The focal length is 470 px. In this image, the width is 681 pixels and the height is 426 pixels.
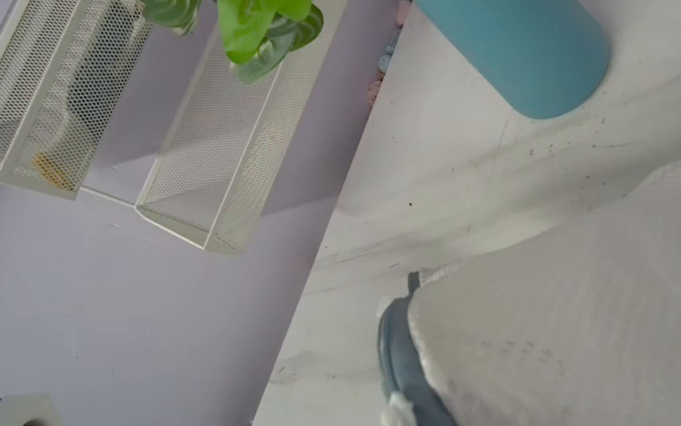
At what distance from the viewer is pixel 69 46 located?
402mm

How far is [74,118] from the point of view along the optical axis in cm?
42.1

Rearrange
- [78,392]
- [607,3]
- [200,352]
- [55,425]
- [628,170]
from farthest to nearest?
[200,352]
[78,392]
[607,3]
[628,170]
[55,425]

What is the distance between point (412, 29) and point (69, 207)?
483 mm

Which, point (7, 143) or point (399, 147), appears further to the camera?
point (399, 147)

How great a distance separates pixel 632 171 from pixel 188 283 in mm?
528

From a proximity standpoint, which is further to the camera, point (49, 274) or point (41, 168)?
point (49, 274)

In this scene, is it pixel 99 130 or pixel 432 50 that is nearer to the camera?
pixel 99 130

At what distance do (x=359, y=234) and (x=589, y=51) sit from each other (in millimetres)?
336

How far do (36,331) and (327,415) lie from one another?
13.21 inches

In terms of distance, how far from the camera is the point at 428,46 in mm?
619

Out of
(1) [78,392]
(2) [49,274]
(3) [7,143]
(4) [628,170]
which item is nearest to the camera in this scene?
(4) [628,170]

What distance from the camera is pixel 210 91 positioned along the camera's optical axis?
1.916 feet

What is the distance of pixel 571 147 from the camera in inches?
15.56

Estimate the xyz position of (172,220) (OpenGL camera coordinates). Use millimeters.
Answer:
(-181, -6, -542)

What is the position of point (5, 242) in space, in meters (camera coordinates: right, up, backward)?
(-0.348, -0.027, -0.539)

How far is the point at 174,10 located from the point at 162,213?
303 mm

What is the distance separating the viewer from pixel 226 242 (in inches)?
19.77

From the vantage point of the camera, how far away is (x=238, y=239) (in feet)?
1.691

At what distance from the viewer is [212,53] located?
1.906 ft

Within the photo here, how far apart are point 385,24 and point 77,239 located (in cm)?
50.1

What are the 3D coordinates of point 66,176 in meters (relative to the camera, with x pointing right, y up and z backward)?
(-0.233, 0.030, -0.434)

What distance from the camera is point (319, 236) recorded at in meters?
0.727
